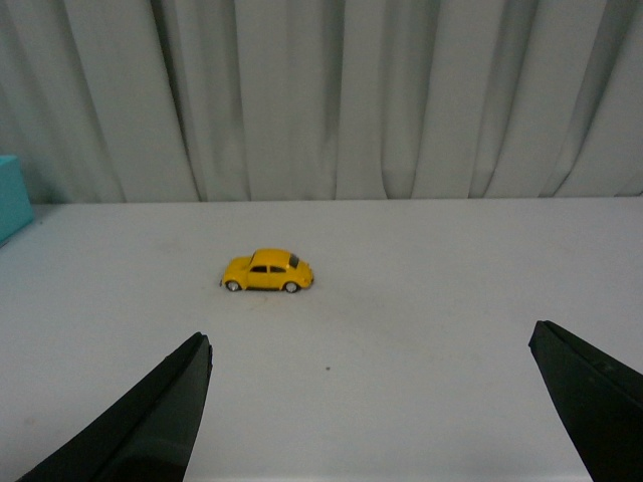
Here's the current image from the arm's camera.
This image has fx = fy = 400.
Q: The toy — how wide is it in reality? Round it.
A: 2 inches
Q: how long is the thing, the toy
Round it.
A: 4 inches
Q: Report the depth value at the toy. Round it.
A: 19 inches
